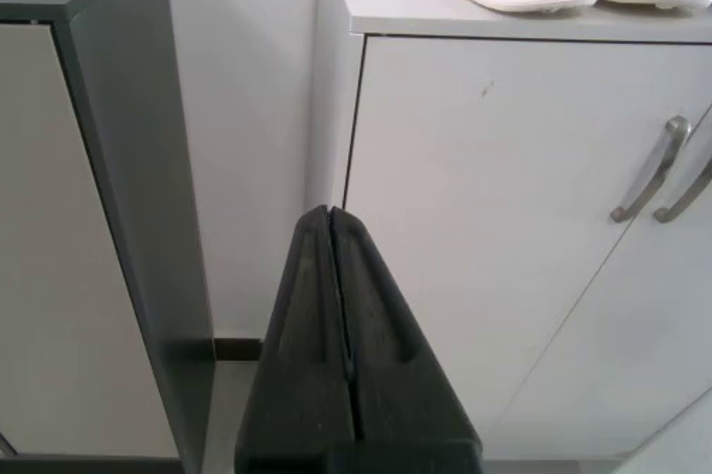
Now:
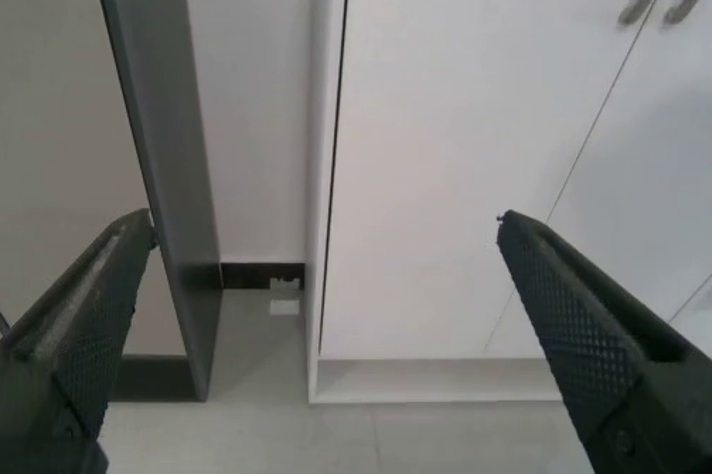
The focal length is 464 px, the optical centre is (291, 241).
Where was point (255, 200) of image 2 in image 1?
[249, 285]
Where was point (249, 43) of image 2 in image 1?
[247, 150]
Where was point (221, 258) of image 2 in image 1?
[214, 333]
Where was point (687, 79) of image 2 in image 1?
[674, 261]
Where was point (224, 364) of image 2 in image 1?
[216, 446]
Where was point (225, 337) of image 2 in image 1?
[218, 415]
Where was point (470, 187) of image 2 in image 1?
[461, 339]
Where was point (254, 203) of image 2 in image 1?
[248, 288]
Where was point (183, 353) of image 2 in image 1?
[175, 455]
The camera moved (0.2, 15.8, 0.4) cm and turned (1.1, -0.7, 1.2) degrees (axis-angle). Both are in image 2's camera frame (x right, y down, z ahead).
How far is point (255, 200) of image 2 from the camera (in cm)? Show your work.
Match in image 1: (249, 285)
Lens distortion: small
With the camera's turn undone = (249, 285) rotated by (-1.1, 0.7, -1.2) degrees = (256, 295)
Parallax in y = 295 - 200 = 95 px
Pixels from centre = 295 - 241 = 54 px
Depth = (focal length * move down - pixels from centre * move ahead) / parallax = (464 * 15.8 - 54 * 0.4) / 95 = (7331.2 - 21.6) / 95 = 7309.6 / 95 = 76.9 cm
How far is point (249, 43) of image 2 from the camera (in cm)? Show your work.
Match in image 1: (247, 150)
Lens distortion: small
With the camera's turn undone = (247, 150) rotated by (-1.1, 0.7, -1.2) degrees = (251, 160)
Parallax in y = 160 - 43 = 117 px
Pixels from centre = 160 - 241 = -81 px
Depth = (focal length * move down - pixels from centre * move ahead) / parallax = (464 * 15.8 - (-81) * 0.4) / 117 = (7331.2 - (-32.4)) / 117 = 7363.6 / 117 = 62.9 cm
